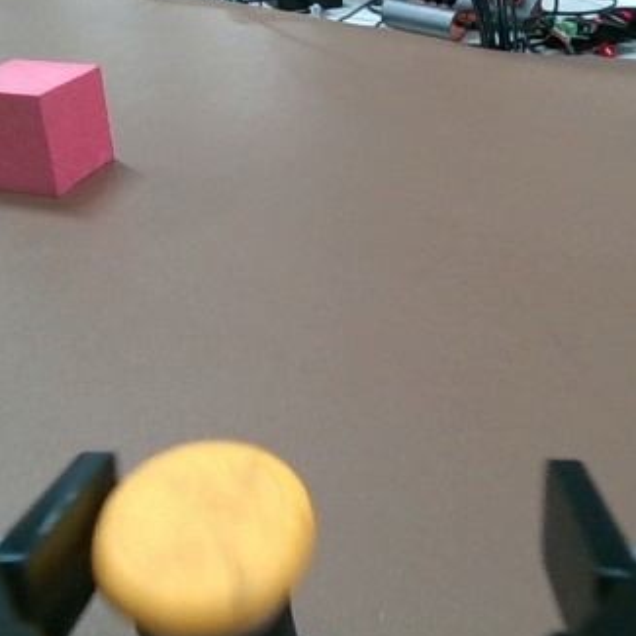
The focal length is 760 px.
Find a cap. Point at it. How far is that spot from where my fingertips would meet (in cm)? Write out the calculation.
Where the fingertips would meet: at (332, 504), depth ≈ 16.4 cm
Cap: at (206, 539), depth ≈ 12.0 cm
Ahead = object depth - fingertip depth = 12.0 - 16.4 = -4.4 cm
Right of the fingertips ≈ -1.7 cm
Down from the fingertips ≈ -1.1 cm
Total distance = √(ahead² + right² + down²) = √((-4.4)² + (-1.7)² + (-1.1)²) = 4.8 cm
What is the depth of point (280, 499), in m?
0.13
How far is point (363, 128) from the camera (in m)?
0.52
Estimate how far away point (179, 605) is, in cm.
11.1
